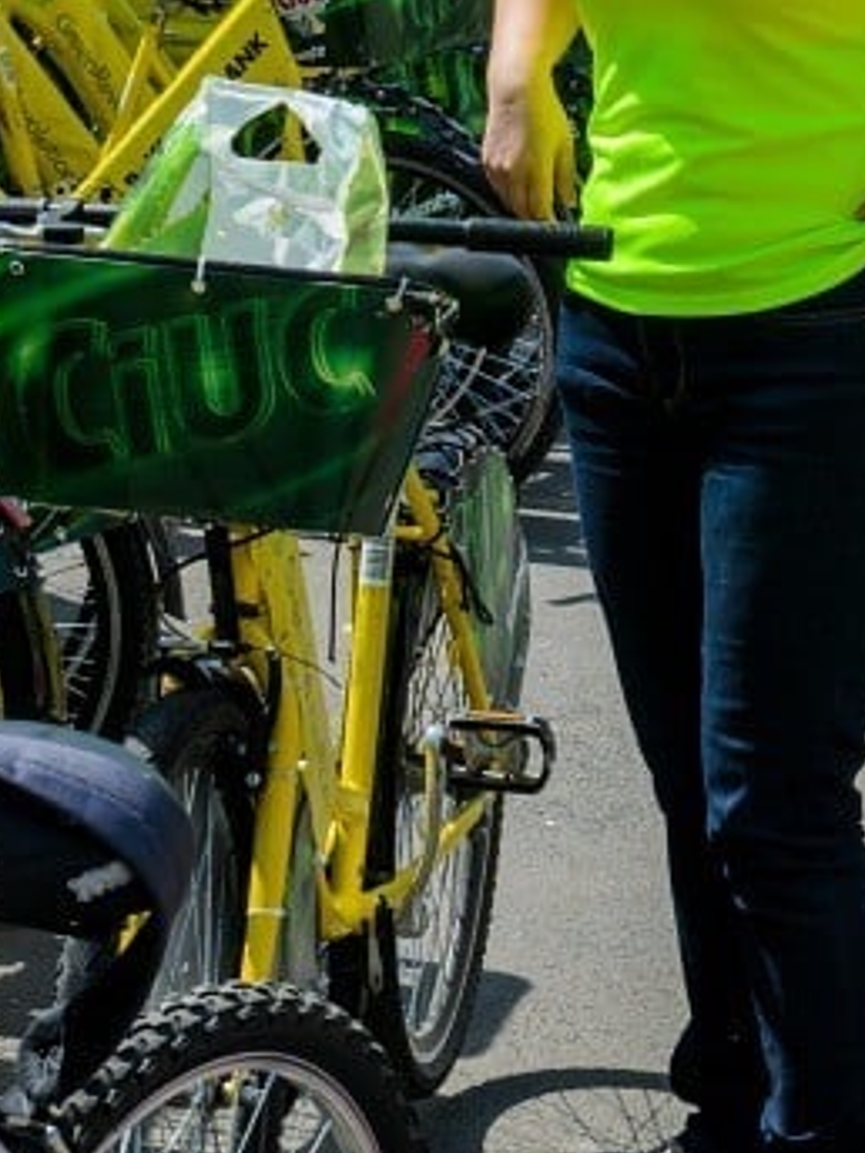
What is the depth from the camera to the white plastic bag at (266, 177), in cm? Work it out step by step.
Opposite edges: (113, 216), (390, 216)
Actual span across the line of sight ≈ 24.8 cm
Span in pixels = 390 − 113 = 277 px
Focal length ≈ 4420 px
Distance from the camera = focal length × actual span ÷ span in pixels = 4420 × 24.8 ÷ 277 = 395.7 cm
